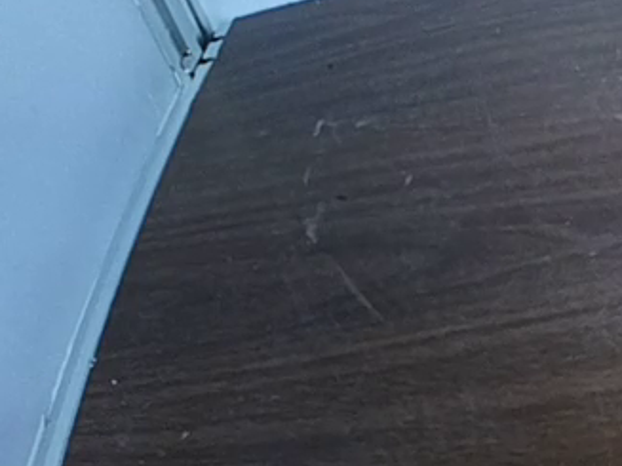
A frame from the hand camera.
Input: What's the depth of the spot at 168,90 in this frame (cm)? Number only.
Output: 43.8
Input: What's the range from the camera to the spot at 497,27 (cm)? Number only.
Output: 30.7
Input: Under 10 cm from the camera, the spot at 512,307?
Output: No
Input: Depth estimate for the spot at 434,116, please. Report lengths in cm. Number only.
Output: 27.2
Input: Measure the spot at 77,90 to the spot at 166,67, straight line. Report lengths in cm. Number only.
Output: 9.8
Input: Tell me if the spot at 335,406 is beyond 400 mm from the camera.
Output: No
